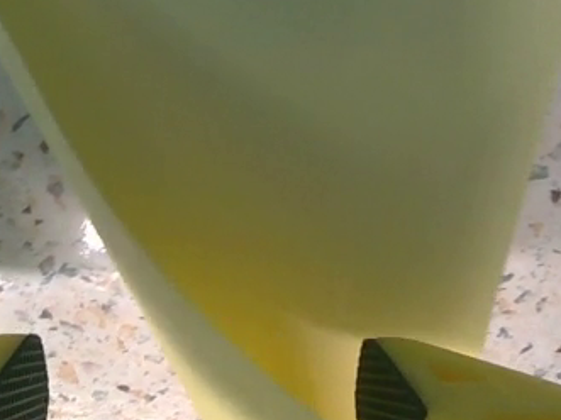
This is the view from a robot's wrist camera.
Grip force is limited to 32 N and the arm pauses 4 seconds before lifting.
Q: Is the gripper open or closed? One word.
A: Open
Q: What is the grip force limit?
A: The grip force limit is 32 N.
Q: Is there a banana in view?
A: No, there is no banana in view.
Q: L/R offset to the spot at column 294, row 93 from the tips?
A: right 1.3 cm
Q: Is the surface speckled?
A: Yes, the surface is speckled.
